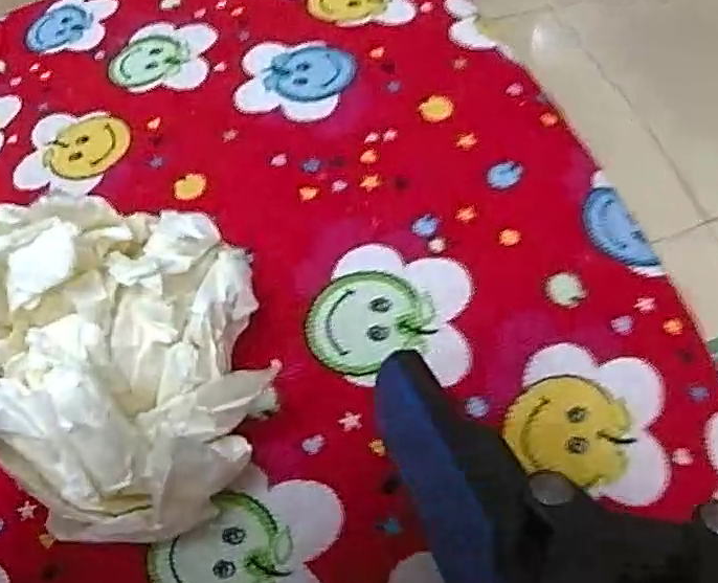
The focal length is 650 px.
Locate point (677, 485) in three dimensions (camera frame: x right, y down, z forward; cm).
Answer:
(7.0, 4.2, 12.1)

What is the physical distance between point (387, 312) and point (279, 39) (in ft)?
0.353

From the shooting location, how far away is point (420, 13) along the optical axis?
0.668 feet

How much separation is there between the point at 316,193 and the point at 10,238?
0.276ft

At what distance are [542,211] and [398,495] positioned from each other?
0.078m

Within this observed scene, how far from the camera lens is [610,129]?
3.006 ft

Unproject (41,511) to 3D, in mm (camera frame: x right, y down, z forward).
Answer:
(-66, 51, 123)

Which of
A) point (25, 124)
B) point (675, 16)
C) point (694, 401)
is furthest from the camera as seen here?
point (675, 16)

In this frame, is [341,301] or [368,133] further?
[368,133]

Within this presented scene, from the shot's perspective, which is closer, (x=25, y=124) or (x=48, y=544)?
(x=48, y=544)

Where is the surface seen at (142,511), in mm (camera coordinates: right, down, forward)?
(-36, 40, 105)

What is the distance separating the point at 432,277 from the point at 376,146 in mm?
45

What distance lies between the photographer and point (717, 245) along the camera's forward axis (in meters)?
0.803

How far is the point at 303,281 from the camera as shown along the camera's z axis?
152 millimetres

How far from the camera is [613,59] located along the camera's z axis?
39.04 inches

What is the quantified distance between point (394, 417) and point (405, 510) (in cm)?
2.7

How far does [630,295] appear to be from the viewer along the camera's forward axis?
14.5cm

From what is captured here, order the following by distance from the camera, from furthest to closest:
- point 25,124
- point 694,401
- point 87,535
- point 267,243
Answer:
1. point 25,124
2. point 267,243
3. point 694,401
4. point 87,535

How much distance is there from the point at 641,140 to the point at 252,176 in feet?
2.919

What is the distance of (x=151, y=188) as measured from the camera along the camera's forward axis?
6.70 inches

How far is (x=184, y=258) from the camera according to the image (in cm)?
11.6

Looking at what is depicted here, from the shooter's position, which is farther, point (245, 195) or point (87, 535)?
point (245, 195)

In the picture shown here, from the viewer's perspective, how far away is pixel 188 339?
111mm
